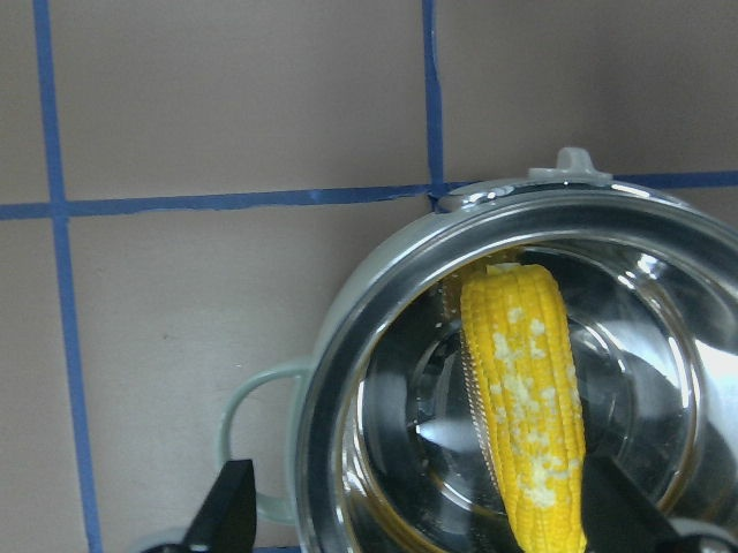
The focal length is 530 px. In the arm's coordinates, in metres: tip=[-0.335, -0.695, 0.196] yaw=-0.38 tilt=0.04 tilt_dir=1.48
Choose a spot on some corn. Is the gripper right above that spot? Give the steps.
Corn: at (528, 423)
Spot straight below the gripper: (396, 359)
Offset right in the image ~ 0.066 m
Offset up in the image ~ -0.024 m
Image right, in the arm's axes = (cos(yaw), sin(yaw)) = (cos(-0.38), sin(-0.38)) = (0.929, -0.371)
Image up, in the arm's axes = (-sin(yaw), cos(yaw)) = (0.371, 0.929)
Move = offset right * image right + offset up * image up = 0.066 * (0.929, -0.371) + (-0.024) * (0.371, 0.929) = (0.052, -0.047) m
New position = tip + move = (-0.335, -0.695) + (0.052, -0.047) = (-0.283, -0.742) m
Distance to move = sqrt(0.052**2 + (-0.047)**2) = 0.070 m
Lined up (within 0.02 m)? 0.070 >= 0.02, so no
